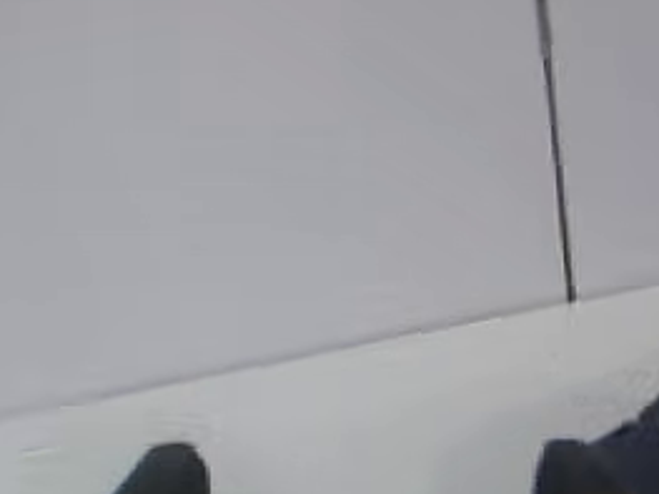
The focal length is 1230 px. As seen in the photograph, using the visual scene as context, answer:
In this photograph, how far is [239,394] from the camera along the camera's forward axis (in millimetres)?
610

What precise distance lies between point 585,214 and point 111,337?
0.241 metres

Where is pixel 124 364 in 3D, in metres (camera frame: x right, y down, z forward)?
(-0.104, 0.059, 0.626)

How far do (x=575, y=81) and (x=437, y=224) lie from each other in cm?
9.6

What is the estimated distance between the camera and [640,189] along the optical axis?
0.592m

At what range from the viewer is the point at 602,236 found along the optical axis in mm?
608

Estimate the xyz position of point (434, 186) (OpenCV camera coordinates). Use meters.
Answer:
(0.050, -0.029, 0.584)

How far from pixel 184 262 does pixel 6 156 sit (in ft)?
0.323

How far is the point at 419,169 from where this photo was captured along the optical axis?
0.577 m

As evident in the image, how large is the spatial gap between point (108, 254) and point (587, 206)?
231mm

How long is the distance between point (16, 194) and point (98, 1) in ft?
0.341

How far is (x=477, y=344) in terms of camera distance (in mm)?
608

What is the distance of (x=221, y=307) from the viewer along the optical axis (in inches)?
24.12

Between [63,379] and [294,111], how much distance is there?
19.0cm

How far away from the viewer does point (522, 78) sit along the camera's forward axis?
553mm

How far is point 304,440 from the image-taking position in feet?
1.885

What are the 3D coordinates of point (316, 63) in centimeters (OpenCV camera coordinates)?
(-0.6, -8.1, 53.9)

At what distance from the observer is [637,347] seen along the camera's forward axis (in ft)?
1.920
